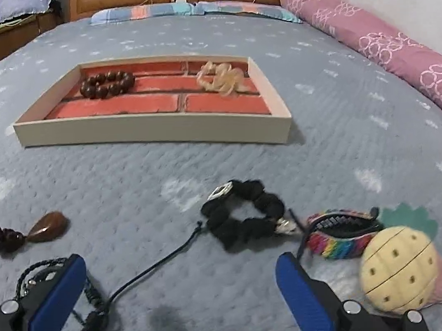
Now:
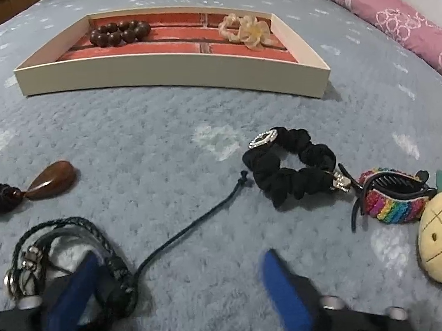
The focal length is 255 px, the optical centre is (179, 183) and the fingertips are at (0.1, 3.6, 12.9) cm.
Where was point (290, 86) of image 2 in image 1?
[253, 137]
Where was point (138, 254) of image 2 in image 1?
[112, 288]
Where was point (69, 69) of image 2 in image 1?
[60, 127]
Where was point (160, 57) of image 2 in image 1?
[138, 118]
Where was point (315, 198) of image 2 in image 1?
[262, 241]
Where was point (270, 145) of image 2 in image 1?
[225, 197]
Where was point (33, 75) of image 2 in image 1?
[29, 130]
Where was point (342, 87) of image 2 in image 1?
[308, 129]
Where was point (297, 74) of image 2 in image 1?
[259, 125]
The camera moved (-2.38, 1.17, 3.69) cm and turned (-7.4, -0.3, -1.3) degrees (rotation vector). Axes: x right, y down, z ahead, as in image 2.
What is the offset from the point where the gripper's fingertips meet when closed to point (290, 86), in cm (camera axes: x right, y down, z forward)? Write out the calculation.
In image 1: (253, 137)
Lens distortion: too large to triangulate
Estimated depth ≈ 21.6 cm
Right of the camera ≈ 10.6 cm
Down from the camera ≈ -9.3 cm
From the fingertips = (right, down, depth) - fingertips = (10.6, -9.3, 21.6) - (0.1, 3.6, 12.9) = (10.5, -12.9, 8.7) cm
Between the fingers? no
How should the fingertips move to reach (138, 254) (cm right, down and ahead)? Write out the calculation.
In image 1: (112, 288)
Lens distortion: too large to triangulate
Estimated depth ≈ 12.6 cm
Right of the camera ≈ -2.1 cm
Down from the camera ≈ 3.7 cm
From the fingertips = (right, down, depth) - fingertips = (-2.1, 3.7, 12.6) - (0.1, 3.6, 12.9) = (-2.2, 0.1, -0.3) cm
Between the fingers? maybe
